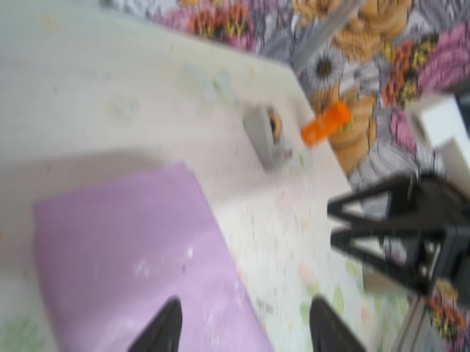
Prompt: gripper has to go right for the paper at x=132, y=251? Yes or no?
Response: no

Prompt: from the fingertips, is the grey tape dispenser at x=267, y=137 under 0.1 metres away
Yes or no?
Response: no

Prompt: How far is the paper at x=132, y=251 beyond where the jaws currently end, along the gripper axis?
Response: around 0.075 metres

